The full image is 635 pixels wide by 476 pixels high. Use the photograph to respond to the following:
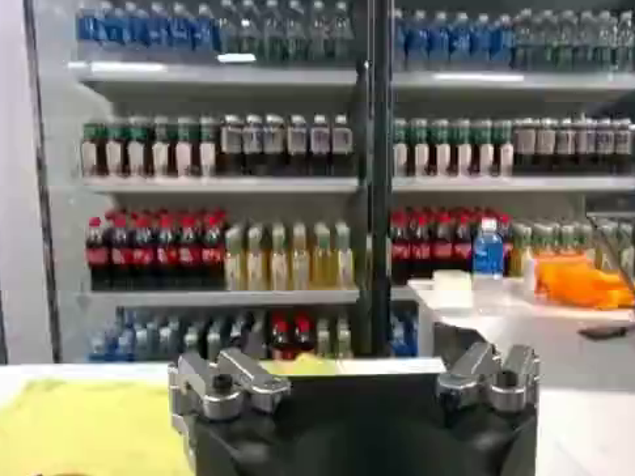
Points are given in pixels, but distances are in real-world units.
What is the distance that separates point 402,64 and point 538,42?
0.473 m

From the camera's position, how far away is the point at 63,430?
1.654ft

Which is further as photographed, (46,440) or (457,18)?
(457,18)

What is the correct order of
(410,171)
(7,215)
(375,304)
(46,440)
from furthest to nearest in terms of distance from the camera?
(7,215), (410,171), (375,304), (46,440)

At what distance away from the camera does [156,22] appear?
138.3cm

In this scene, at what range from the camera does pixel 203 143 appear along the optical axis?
1.402 meters

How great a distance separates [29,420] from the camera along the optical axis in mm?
530

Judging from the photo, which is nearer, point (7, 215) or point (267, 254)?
point (267, 254)

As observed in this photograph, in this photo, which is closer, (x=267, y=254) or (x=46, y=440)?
(x=46, y=440)

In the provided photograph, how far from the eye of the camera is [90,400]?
57.3 cm

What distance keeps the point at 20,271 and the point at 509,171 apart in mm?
2094

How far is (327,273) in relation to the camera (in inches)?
55.97

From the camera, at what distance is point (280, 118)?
1.437 meters

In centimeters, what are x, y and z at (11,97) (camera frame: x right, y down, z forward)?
(-131.5, -60.3, 192.8)

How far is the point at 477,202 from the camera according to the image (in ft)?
5.457

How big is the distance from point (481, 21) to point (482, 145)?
0.421 m

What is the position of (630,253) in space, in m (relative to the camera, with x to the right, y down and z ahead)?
(1.087, 0.052, 1.437)

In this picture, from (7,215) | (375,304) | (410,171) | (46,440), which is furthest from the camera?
(7,215)

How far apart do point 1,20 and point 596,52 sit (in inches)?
91.88

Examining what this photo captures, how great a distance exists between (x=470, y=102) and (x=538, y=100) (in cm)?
24.9

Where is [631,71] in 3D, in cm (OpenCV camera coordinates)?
(109.8, -58.3, 145.4)

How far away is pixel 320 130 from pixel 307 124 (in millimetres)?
48

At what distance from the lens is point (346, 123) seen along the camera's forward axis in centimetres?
143.1
